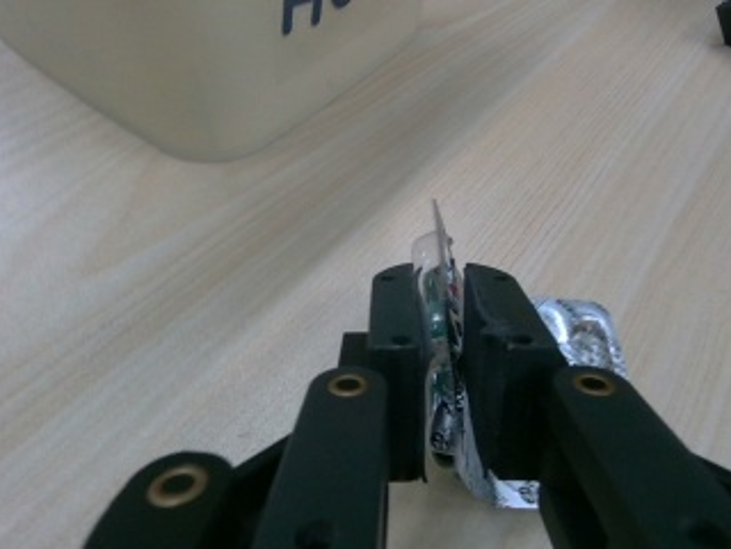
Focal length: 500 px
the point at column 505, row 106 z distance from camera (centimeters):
20.5
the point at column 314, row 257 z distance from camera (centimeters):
15.8
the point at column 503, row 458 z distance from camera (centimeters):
7.9
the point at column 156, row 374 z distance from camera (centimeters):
13.4
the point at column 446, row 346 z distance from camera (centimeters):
9.3
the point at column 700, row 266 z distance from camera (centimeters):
16.3
